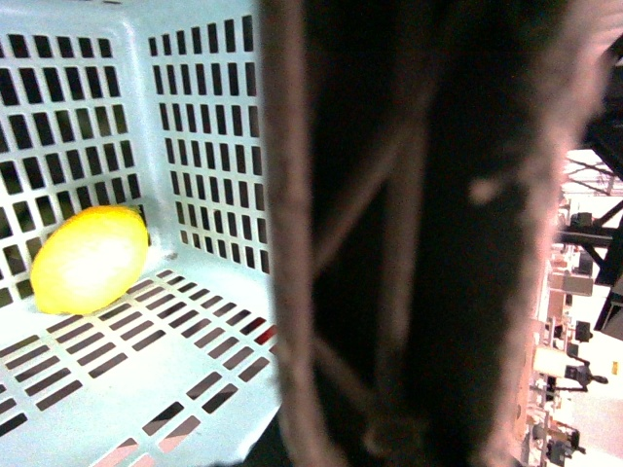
1. What's the additional depth of pixel (187, 145) compared with pixel (37, 414)? In centimeters, please. No need to be exact. Return JSON.
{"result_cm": 9}
2. Can you see the slotted floor? Return JSON.
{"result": true}
